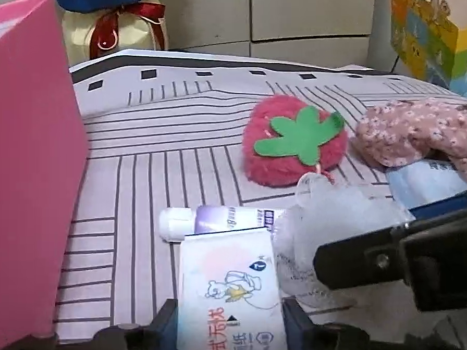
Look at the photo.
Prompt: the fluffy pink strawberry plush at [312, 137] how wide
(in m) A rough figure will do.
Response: ~0.06 m

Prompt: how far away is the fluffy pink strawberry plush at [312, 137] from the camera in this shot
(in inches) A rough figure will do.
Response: ~8 in

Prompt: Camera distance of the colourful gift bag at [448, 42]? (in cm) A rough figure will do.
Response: ~51 cm

